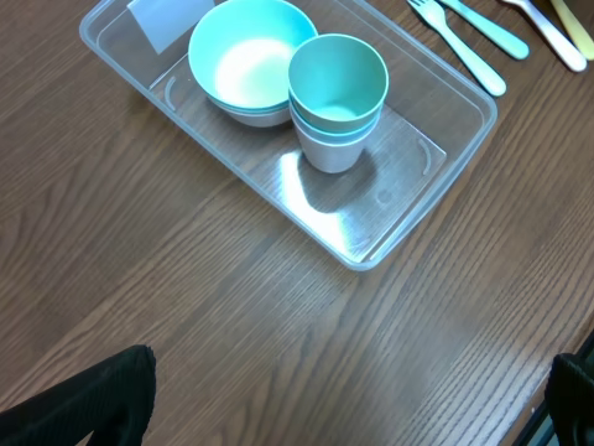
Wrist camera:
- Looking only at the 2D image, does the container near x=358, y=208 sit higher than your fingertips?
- Yes.
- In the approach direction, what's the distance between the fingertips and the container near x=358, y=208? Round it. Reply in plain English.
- The axial distance from the jaws to the container near x=358, y=208 is 0.30 meters.
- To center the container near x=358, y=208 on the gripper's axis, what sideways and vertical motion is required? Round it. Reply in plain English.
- The alignment correction needed for the container near x=358, y=208 in the gripper's frame is 0.01 meters right and 0.09 meters down.
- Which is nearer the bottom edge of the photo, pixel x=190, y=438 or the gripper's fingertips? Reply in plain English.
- Pixel x=190, y=438 is nearer the bottom of the photo than the gripper's fingertips.
